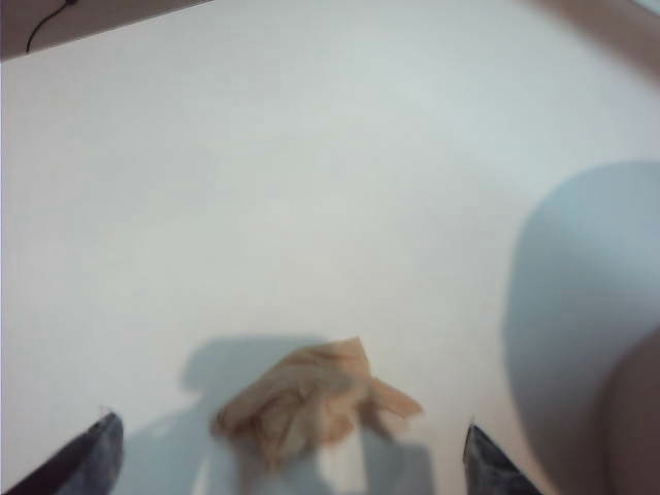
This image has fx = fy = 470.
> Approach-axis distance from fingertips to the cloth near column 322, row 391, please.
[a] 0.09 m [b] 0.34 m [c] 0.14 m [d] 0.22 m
[a] 0.09 m
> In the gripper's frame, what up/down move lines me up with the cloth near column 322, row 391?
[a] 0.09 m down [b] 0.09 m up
[a] 0.09 m down
